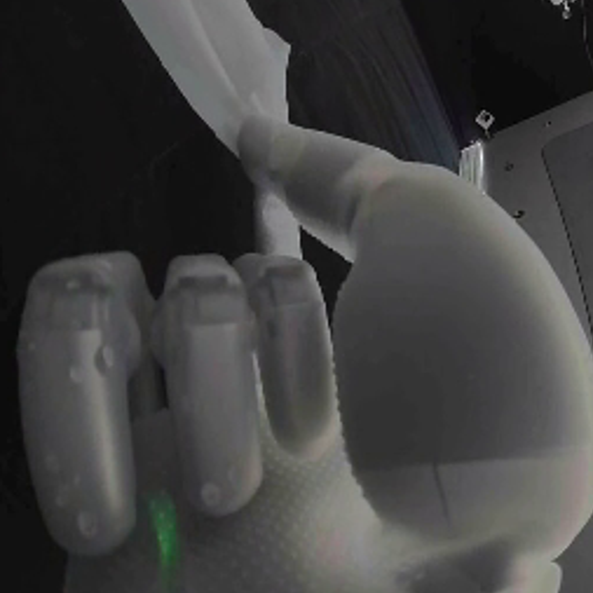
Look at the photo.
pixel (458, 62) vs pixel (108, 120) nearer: Pixel (108, 120).
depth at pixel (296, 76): 93.1 cm.
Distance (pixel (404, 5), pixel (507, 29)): 86.3 cm.
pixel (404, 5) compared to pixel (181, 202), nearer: Pixel (181, 202).
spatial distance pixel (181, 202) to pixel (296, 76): 58.6 cm.
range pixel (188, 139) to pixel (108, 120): 17.9 cm.
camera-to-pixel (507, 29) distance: 169.7 cm.
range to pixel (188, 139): 62.3 cm.
